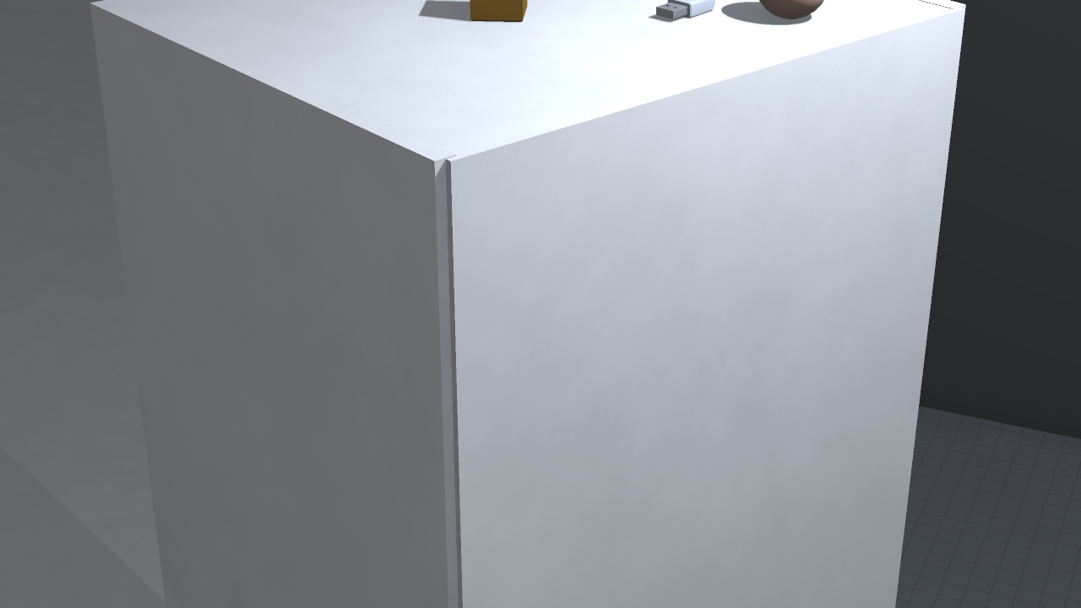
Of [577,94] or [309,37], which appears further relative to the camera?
[309,37]

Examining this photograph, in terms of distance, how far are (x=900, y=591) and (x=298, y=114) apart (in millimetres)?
708

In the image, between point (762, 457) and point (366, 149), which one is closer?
point (366, 149)

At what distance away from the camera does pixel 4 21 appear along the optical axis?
17.479ft

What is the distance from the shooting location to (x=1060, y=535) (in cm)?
132.9

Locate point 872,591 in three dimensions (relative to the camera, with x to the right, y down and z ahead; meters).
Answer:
(0.213, 0.184, 1.042)

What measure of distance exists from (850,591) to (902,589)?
0.849 feet

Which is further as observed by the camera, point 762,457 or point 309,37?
point 762,457

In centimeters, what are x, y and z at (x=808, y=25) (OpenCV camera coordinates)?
(14.2, -14.7, 86.2)

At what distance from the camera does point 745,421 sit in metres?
0.89

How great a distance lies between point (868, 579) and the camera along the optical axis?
1.03 metres

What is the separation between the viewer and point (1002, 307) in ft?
4.74

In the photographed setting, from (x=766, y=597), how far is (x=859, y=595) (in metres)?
0.10

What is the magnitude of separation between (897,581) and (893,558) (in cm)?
2.3

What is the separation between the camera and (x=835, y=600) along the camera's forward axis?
1.02 metres

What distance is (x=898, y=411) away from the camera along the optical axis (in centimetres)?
98.8

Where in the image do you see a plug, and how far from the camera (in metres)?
(685, 8), 0.871 metres

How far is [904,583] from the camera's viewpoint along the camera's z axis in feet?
4.17
